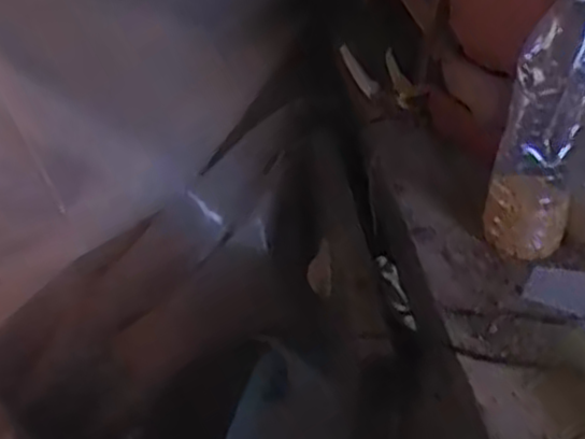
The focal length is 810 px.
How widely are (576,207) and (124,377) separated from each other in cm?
56.0

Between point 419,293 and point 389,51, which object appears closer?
point 419,293

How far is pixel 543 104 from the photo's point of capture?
1.802 ft

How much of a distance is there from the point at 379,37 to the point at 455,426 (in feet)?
1.363

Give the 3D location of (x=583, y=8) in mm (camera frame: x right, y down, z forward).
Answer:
(181, -132, 508)

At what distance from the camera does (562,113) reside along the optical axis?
553 mm

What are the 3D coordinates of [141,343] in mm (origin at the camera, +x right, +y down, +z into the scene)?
(-169, 139, 907)

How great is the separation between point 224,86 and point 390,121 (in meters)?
0.206

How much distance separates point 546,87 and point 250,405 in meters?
0.429

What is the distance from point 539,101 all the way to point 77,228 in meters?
0.407

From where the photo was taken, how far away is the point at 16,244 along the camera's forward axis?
2.335ft

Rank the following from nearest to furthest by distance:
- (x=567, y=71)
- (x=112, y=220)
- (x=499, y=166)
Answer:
(x=567, y=71), (x=499, y=166), (x=112, y=220)

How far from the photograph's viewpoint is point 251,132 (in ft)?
2.661

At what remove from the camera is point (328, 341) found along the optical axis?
0.711 meters

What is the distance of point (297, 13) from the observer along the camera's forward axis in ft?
2.947

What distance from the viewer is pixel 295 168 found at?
828mm

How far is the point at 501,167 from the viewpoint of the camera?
0.596 m

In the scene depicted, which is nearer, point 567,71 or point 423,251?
point 567,71

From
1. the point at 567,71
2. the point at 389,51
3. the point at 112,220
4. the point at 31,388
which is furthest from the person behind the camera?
the point at 31,388

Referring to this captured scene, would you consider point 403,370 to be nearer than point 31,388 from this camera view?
Yes

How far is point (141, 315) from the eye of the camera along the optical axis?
877 mm

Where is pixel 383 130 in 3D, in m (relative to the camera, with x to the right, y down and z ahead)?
(0.082, -0.080, 0.735)

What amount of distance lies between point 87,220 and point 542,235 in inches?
15.29
